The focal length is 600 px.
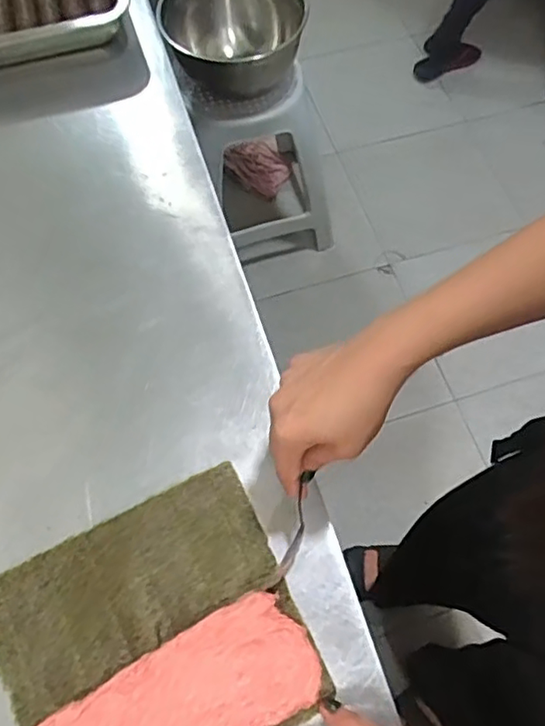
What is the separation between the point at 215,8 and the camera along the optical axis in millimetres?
1123

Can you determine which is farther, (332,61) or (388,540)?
(332,61)

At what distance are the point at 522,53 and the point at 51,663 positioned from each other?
6.165 ft

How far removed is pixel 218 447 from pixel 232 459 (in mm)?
18

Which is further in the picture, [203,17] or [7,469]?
[203,17]

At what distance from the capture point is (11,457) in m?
0.51

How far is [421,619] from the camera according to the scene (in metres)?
1.14

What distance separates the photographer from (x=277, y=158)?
64.67 inches

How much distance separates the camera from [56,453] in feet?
1.67

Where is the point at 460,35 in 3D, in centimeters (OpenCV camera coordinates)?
(55.7, -96.9, 170.3)

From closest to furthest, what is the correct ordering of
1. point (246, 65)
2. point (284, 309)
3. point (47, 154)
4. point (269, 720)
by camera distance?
point (269, 720) → point (47, 154) → point (246, 65) → point (284, 309)

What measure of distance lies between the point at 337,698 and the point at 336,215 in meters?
1.34

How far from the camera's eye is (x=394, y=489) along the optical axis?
1262 millimetres

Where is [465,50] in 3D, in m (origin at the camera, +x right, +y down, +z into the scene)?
(0.584, -0.944, 1.743)

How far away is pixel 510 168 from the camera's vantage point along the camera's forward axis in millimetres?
1667

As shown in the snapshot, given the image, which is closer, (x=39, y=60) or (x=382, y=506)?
(x=39, y=60)

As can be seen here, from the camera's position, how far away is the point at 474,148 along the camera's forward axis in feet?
5.62

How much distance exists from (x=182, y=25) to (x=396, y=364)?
3.410ft

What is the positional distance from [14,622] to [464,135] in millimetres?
1714

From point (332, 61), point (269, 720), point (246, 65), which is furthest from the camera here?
point (332, 61)

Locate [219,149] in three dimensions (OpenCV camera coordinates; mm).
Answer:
(-105, -428, 1194)

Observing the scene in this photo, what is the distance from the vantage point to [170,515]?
0.47 meters

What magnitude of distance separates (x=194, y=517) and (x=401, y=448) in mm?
873
